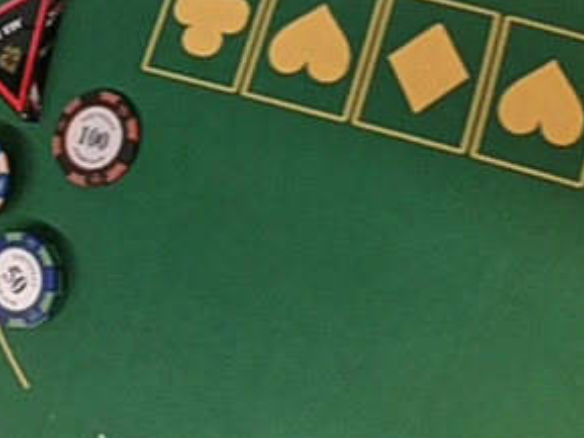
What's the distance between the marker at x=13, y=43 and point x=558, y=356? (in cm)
The distance separating the marker at x=13, y=43 and point x=558, y=356 is roughly 25.6 cm.

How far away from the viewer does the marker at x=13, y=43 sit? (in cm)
From the viewpoint of this photo, the marker at x=13, y=43 is 28.3 cm away.

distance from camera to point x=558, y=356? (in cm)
The z-distance from the camera to point x=558, y=356 is 23.3 cm.

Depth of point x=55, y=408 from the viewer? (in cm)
Measured from the camera, point x=55, y=408 is 27.6 cm away.

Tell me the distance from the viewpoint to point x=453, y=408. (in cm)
The z-distance from the camera to point x=453, y=408 is 24.0 cm.

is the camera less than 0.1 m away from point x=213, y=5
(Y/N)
N

